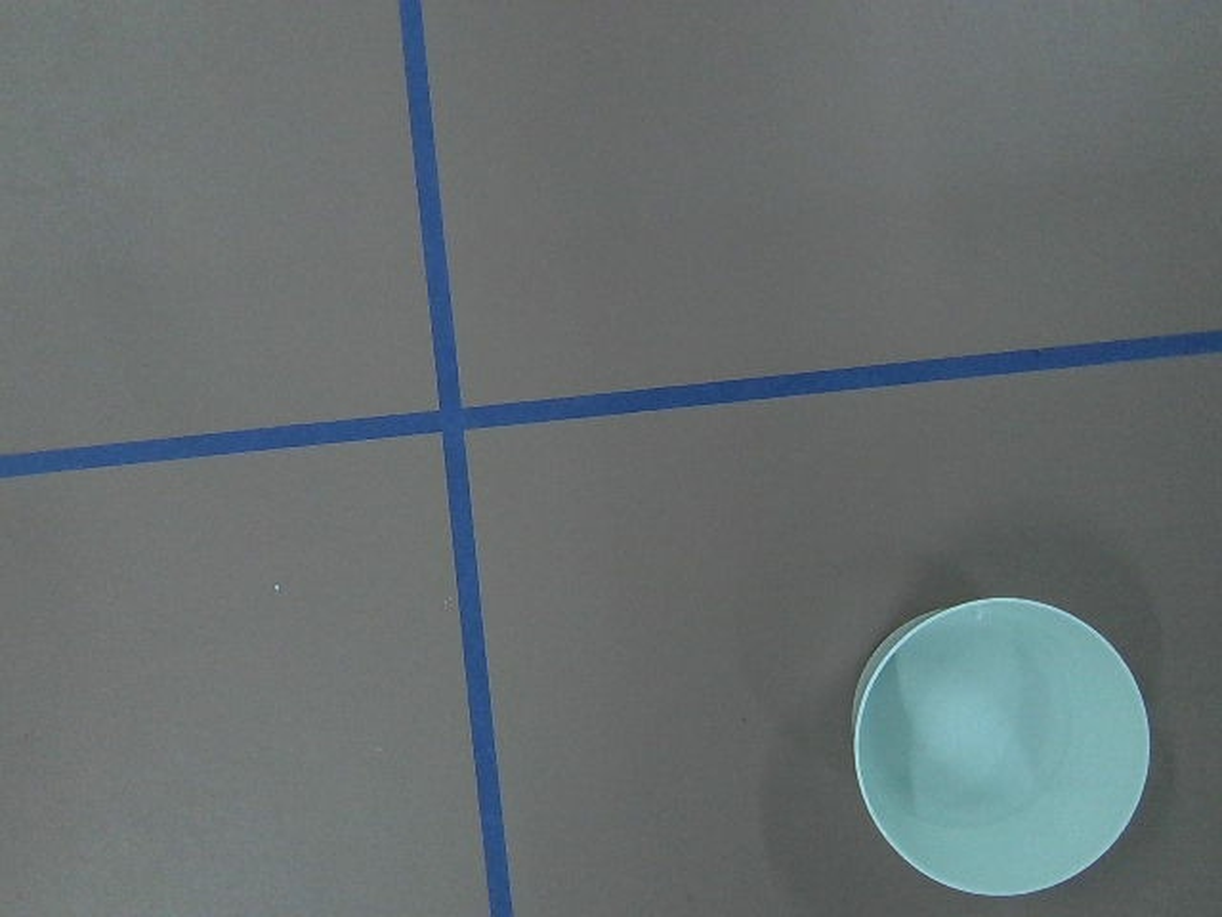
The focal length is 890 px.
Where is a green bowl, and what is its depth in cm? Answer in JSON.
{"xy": [999, 715], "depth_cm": 40.2}
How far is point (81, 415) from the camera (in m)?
0.406
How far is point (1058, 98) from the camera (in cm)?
40.5
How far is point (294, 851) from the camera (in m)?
0.404
